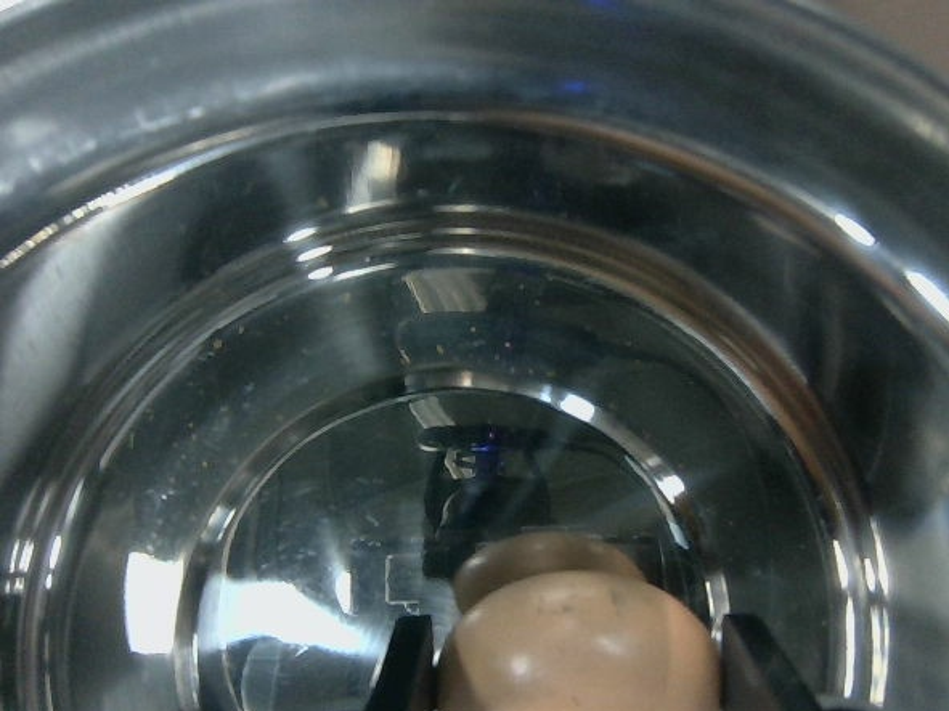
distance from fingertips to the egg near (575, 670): 1.1 inches.
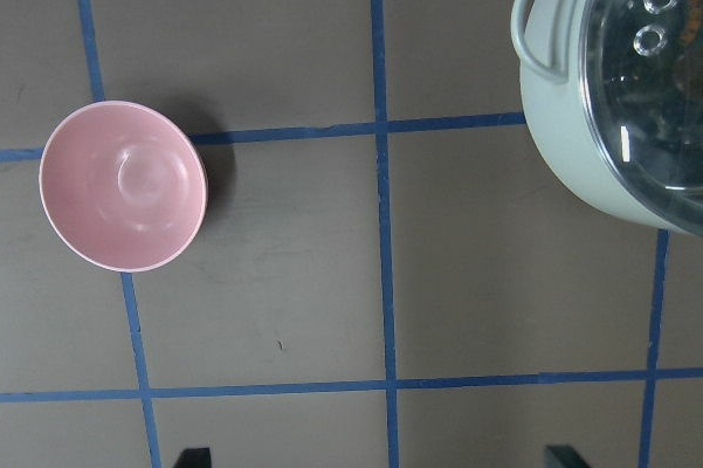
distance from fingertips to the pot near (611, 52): 11.8 inches.
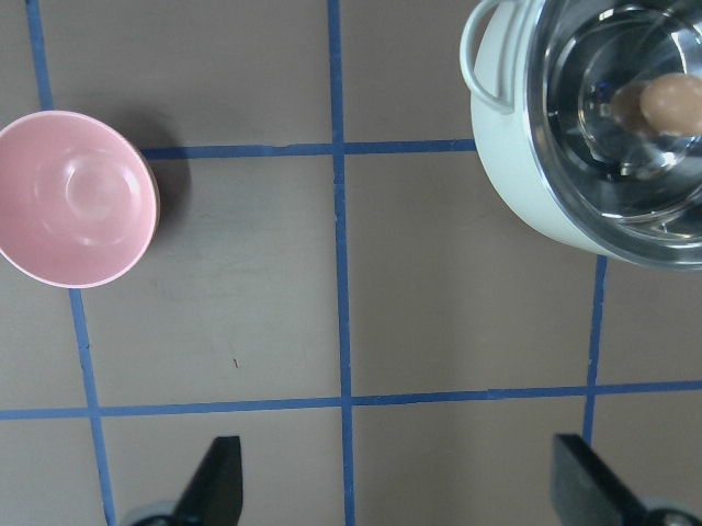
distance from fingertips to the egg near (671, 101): 13.1 inches.
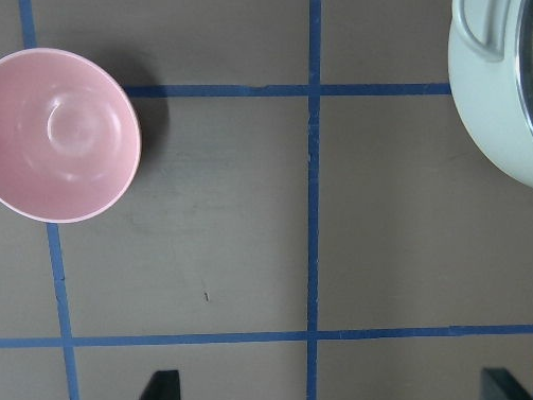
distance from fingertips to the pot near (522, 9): 10.1 inches.
